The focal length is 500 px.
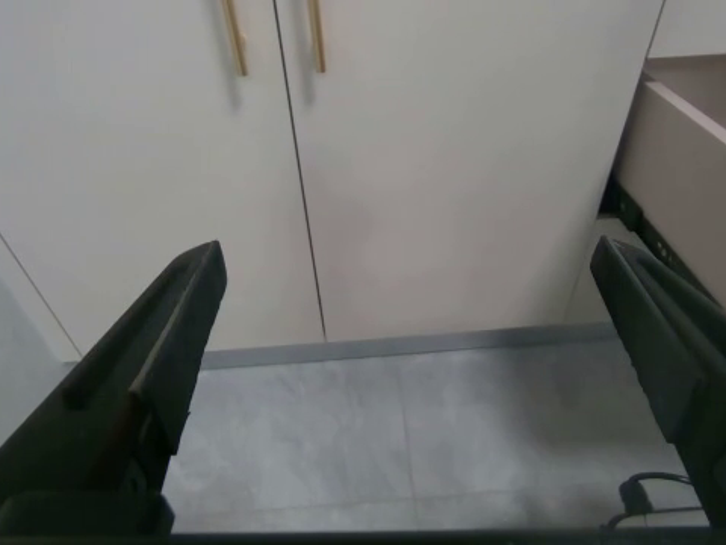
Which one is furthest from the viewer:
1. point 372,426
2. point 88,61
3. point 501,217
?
point 372,426

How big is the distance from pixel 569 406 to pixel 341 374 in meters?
0.428

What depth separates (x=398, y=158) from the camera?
25.04 inches

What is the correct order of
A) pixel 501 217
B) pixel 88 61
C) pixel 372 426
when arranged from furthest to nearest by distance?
pixel 372 426, pixel 501 217, pixel 88 61

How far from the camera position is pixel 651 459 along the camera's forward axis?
0.800 m

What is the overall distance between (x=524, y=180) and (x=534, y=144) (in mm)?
55

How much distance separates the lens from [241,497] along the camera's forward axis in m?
0.793

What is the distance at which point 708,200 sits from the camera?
1.698ft

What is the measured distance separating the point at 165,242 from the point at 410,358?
0.510m

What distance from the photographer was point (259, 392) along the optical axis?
36.88 inches

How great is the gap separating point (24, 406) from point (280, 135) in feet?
1.846

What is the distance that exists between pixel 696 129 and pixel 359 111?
14.88 inches

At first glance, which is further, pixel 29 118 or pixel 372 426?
pixel 372 426

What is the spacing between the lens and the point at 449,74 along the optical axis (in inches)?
22.31

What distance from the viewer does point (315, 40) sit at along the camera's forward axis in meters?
0.513

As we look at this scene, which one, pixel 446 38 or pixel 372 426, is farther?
pixel 372 426

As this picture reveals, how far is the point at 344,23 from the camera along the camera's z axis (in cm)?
52.2

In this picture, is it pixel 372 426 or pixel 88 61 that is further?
pixel 372 426

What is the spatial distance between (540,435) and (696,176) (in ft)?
1.647

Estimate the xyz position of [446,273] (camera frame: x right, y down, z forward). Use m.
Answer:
(0.134, 0.000, 0.778)

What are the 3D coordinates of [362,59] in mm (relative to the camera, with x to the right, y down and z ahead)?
(0, -238, 549)

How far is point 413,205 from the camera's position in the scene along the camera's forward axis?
687 mm

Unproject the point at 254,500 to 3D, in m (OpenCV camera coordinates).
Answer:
(-0.173, 0.366, 0.789)
